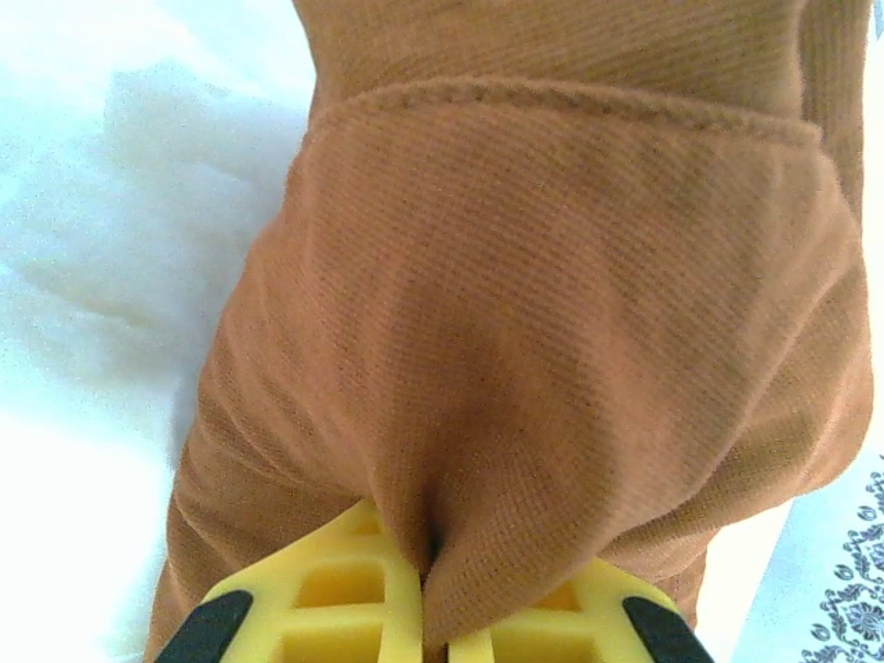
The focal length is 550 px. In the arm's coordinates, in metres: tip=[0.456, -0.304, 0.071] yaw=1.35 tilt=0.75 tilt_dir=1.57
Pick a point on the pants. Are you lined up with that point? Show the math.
Pants: at (554, 316)
Spot straight below the gripper: (289, 427)
Gap right in the picture ≈ -0.009 m (measured in the arm's xy plane; from this camera angle, the point appears right of the landing spot)
Gap up in the picture ≈ 0.046 m
Picture right, in the arm's axes = (cos(yaw), sin(yaw)) = (cos(1.35), sin(1.35)) = (0.219, 0.976)
Picture up, in the arm's axes = (-sin(yaw), cos(yaw)) = (-0.976, 0.219)
Move = gap right · picture right + gap up · picture up = -0.009 · (0.219, 0.976) + 0.046 · (-0.976, 0.219) = (-0.047, 0.001) m
New position = tip + move = (0.456, -0.304) + (-0.047, 0.001) = (0.409, -0.303) m
Length of the move = √((-0.047)² + 0.001²) = 0.047 m
Lined up (within 0.02 m)? 0.047 ≥ 0.02, so no
